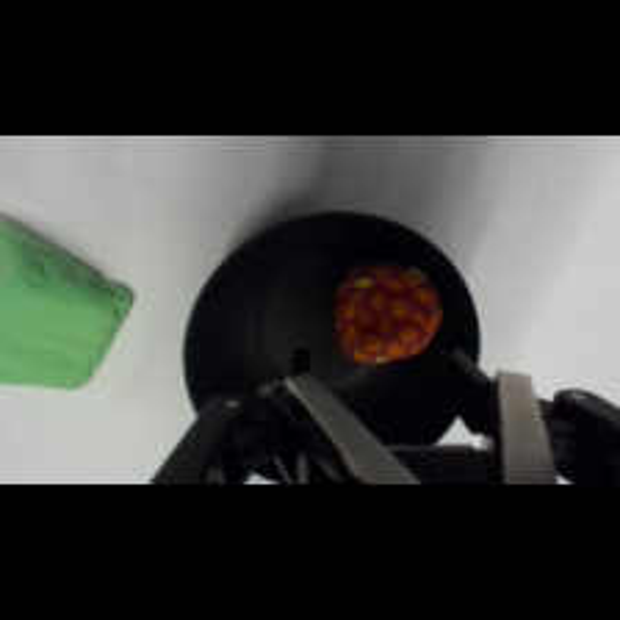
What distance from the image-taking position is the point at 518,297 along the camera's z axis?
263 mm

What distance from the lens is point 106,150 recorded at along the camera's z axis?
206 mm

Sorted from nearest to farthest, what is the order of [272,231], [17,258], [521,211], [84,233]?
[272,231], [17,258], [84,233], [521,211]

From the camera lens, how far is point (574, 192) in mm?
245

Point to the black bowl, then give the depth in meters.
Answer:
(236, 311), 0.221 meters

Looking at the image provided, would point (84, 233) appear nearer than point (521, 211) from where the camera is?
Yes

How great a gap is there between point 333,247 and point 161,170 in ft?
0.392

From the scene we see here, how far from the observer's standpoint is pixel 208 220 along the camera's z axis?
223mm

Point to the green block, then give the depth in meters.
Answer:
(56, 311), 0.199 meters

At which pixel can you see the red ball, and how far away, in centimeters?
(388, 314), 19.2 centimeters

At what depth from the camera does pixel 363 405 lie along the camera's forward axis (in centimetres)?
25.5

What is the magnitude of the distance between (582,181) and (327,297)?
20.4cm

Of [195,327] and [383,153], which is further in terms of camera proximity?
[383,153]

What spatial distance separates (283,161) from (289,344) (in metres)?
0.126

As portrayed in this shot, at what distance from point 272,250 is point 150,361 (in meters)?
0.126

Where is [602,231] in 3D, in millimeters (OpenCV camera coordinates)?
(222, -64, 255)

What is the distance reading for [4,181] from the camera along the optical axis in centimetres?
20.4

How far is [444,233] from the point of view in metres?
0.243

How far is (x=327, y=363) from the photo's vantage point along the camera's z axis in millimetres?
256

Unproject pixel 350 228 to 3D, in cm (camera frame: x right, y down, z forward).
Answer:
(2.2, -4.9, 19.1)
